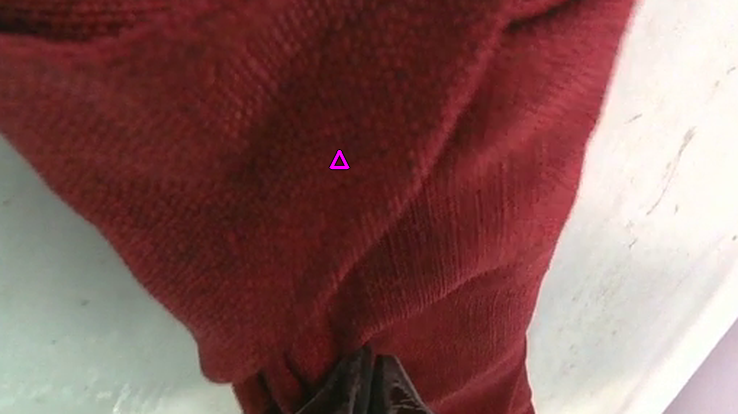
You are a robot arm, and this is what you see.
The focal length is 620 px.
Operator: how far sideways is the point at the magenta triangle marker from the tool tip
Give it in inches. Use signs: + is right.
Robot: -0.2
